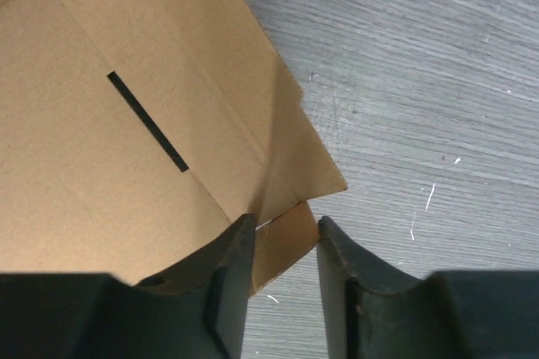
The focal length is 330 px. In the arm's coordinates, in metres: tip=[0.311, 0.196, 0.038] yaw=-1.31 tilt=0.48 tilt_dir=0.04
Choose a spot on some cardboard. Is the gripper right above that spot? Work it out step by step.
Cardboard: pixel (138, 89)
Spot straight below the gripper: (282, 218)
Gap right in the picture ≈ -0.059 m
Gap up in the picture ≈ 0.058 m
Picture right, in the arm's axes = (cos(yaw), sin(yaw)) = (cos(-1.31), sin(-1.31)) = (0.258, -0.966)
Picture up, in the arm's axes = (-sin(yaw), cos(yaw)) = (0.966, 0.258)
Move = gap right × picture right + gap up × picture up = -0.059 × (0.258, -0.966) + 0.058 × (0.966, 0.258) = (0.041, 0.072) m
Target = tip + move = (0.311, 0.196) + (0.041, 0.072) = (0.352, 0.268) m
Length of the move = √(0.041² + 0.072²) = 0.083 m
Lined up (within 0.02 m)? 0.083 ≥ 0.02, so no
